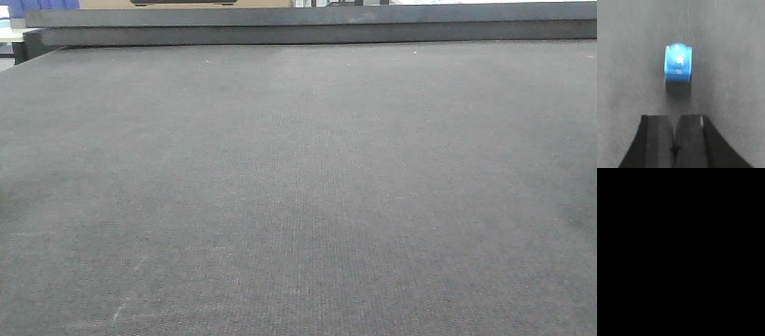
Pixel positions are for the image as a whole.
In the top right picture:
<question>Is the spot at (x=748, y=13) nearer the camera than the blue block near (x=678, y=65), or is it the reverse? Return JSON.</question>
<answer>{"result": "blue block near (x=678, y=65)"}</answer>
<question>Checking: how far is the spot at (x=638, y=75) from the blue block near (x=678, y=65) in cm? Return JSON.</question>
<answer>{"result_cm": 7.2}</answer>
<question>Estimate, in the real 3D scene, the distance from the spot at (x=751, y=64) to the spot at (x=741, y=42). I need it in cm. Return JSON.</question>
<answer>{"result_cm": 3.2}</answer>
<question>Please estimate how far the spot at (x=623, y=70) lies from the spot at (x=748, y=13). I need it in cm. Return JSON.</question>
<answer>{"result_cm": 19.0}</answer>
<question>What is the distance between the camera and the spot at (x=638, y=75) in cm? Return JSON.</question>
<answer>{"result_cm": 32.7}</answer>
